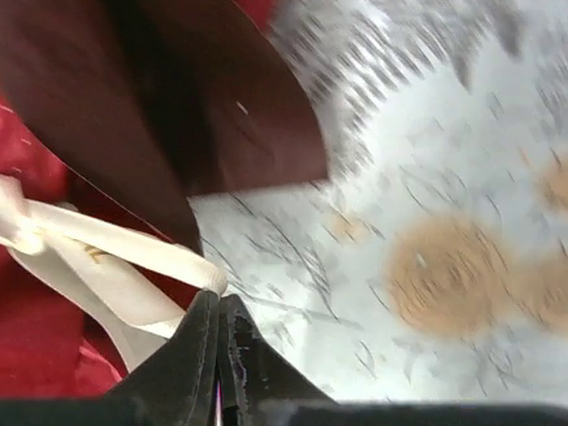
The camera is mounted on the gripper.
the point at <371, 266> depth from viewpoint: 22.9 cm
the point at <436, 250> depth from viewpoint: 22.2 cm
the point at <198, 3> depth from viewpoint: 20.2 cm
the point at <124, 142> depth from viewpoint: 18.9 cm
the point at <550, 327> depth from viewpoint: 20.7 cm
